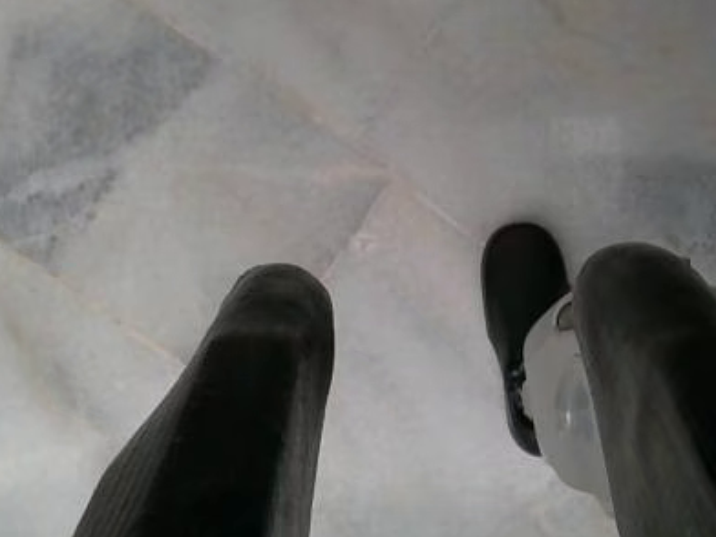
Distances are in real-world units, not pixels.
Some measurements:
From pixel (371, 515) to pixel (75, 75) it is 18.8 in.
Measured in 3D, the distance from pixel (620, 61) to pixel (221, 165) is 13.8 in.
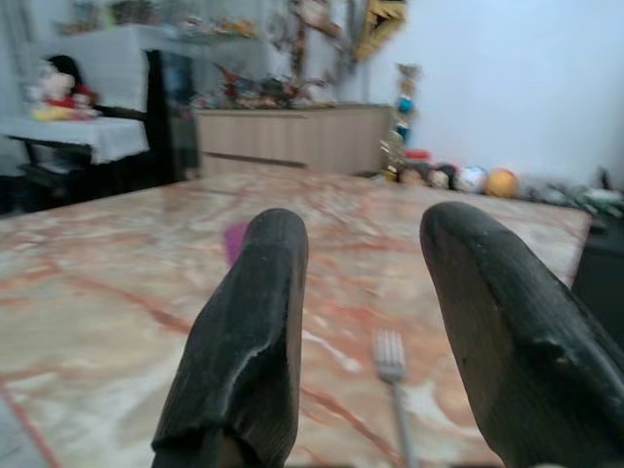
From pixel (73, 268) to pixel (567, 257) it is 27.6 in.
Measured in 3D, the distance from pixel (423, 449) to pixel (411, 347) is 4.4 in.
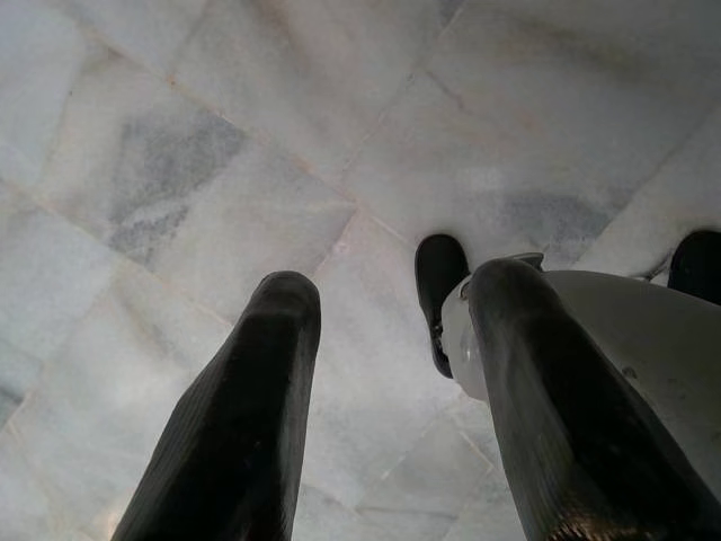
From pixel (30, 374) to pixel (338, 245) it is 21.5 in.
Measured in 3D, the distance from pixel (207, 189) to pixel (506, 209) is 16.5 in.
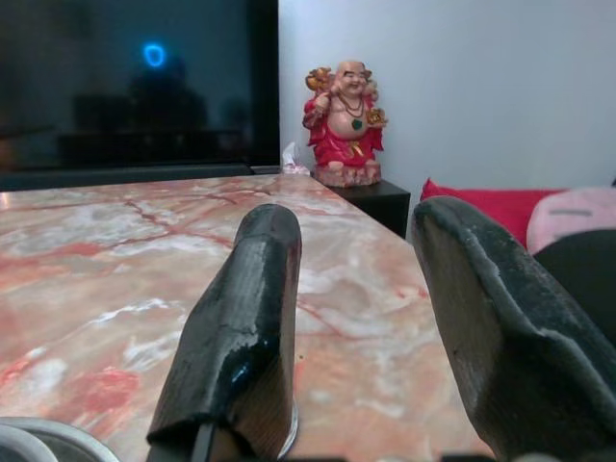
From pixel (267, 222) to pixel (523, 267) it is 2.0 in.
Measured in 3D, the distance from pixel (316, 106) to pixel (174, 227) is 37.4 in.
